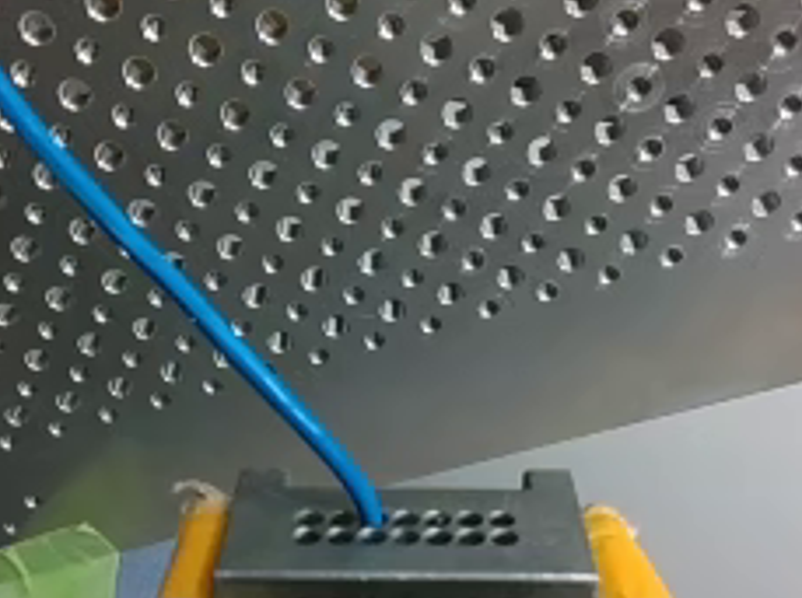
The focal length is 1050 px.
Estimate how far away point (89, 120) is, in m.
0.302
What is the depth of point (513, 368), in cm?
36.4
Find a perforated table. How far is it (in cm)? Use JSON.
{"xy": [702, 145], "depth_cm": 31.0}
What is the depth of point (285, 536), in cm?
11.9
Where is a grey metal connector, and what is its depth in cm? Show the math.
Location: (401, 578)
Endpoints: (218, 557), (593, 557)
Span in the image = 593 − 218 = 375 px
Actual span ≈ 4.1 cm
Depth = focal length × actual span ÷ span in the image = 1050 × 4.1 ÷ 375 = 11.5 cm
